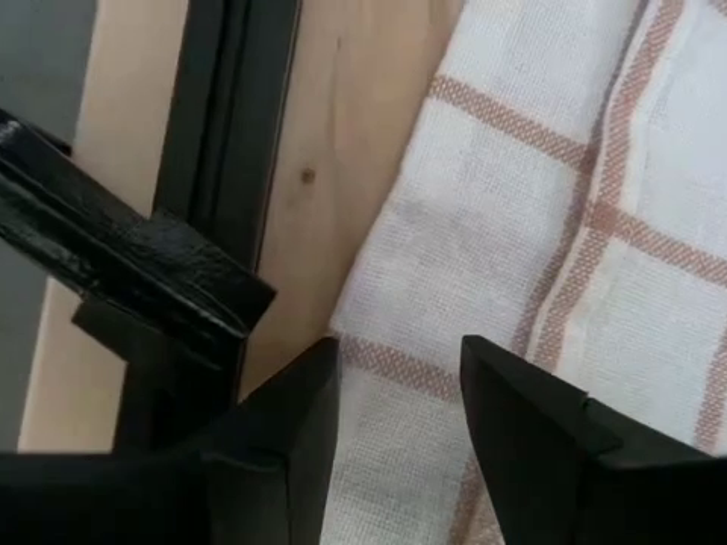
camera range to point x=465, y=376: 10 centimeters
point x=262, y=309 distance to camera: 10 centimeters
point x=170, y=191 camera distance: 10 centimeters
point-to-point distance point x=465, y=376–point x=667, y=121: 8 centimeters
